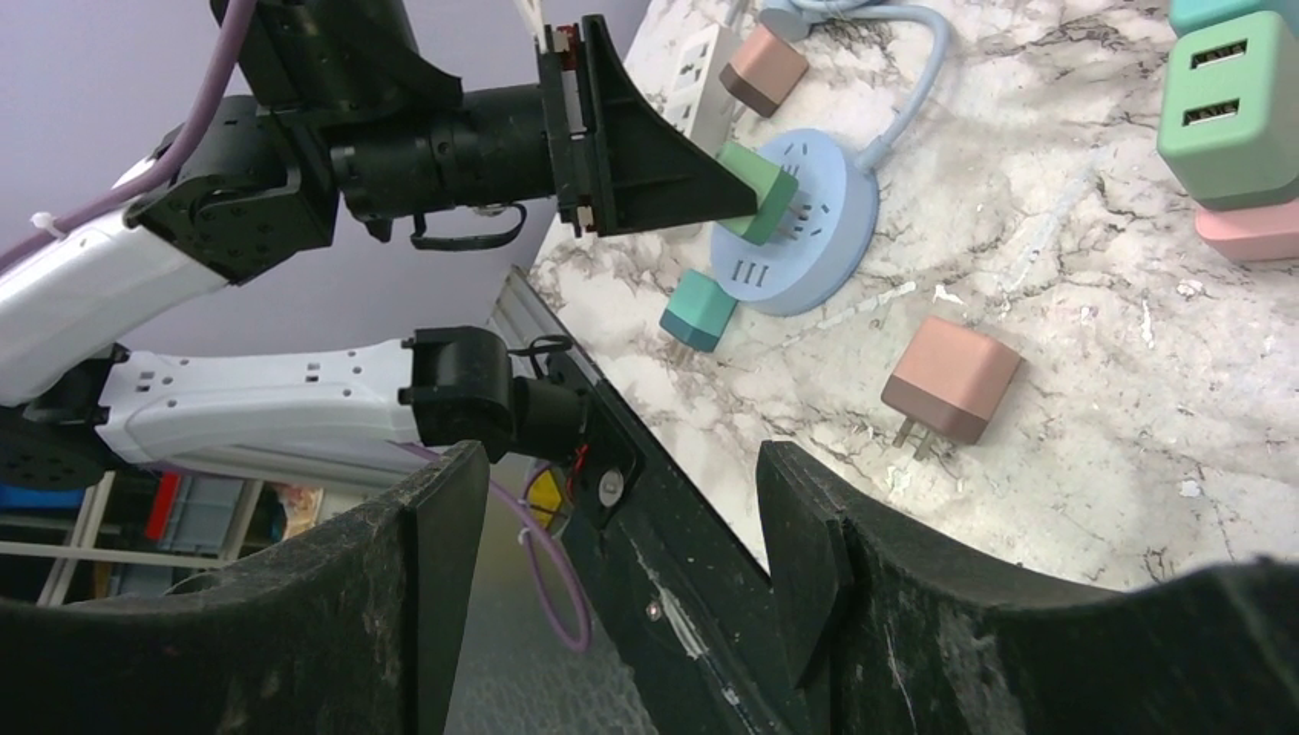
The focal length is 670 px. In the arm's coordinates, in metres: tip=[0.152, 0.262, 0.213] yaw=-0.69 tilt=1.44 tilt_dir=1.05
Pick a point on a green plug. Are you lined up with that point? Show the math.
Green plug: pixel (772, 182)
Where the gripper would land, going straight down: (1037, 560)
Gap right in the picture ≈ -0.054 m
Gap up in the picture ≈ 0.199 m
Picture right, in the arm's axes = (cos(yaw), sin(yaw)) = (cos(-0.69), sin(-0.69)) = (0.771, -0.637)
Picture up, in the arm's axes = (-sin(yaw), cos(yaw)) = (0.637, 0.771)
Move = gap right × picture right + gap up × picture up = -0.054 × (0.771, -0.637) + 0.199 × (0.637, 0.771) = (0.085, 0.188) m
Target = tip + move = (0.152, 0.262) + (0.085, 0.188) = (0.237, 0.450) m
Distance to move = √(0.085² + 0.188²) = 0.206 m
Lined up (within 0.02 m)? 0.206 ≥ 0.02, so no
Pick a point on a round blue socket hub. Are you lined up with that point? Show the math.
Round blue socket hub: pixel (786, 274)
Where the gripper would land, going straight down: (1037, 560)
Gap right in the picture ≈ -0.076 m
Gap up in the picture ≈ 0.166 m
Picture right, in the arm's axes = (cos(yaw), sin(yaw)) = (cos(-0.69), sin(-0.69)) = (0.771, -0.637)
Picture up, in the arm's axes = (-sin(yaw), cos(yaw)) = (0.637, 0.771)
Move = gap right × picture right + gap up × picture up = -0.076 × (0.771, -0.637) + 0.166 × (0.637, 0.771) = (0.047, 0.176) m
Target = tip + move = (0.152, 0.262) + (0.047, 0.176) = (0.199, 0.438) m
Distance to move = √(0.047² + 0.176²) = 0.182 m
Lined up (within 0.02 m)? 0.182 ≥ 0.02, so no
